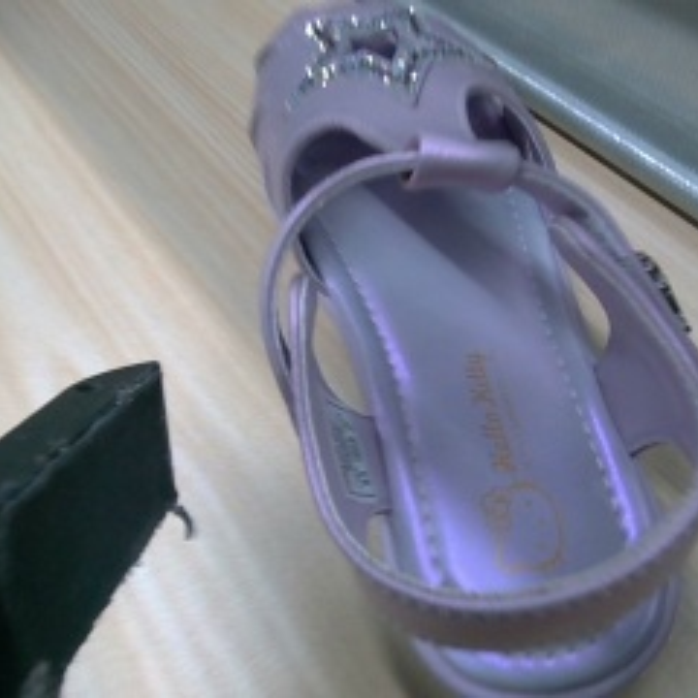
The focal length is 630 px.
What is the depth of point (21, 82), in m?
0.224
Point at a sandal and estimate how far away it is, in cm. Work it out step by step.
Location: (379, 77)
Endpoints: (266, 47), (650, 655)
Span in pixels = √((650 - 266)² + (655 - 47)²) = 719 px
Real span ≈ 15.0 cm
Distance = focal length × real span / span in pixels = 630 × 15.0 / 719 = 13.1 cm
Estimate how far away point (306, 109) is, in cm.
12.9
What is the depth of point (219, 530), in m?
0.139
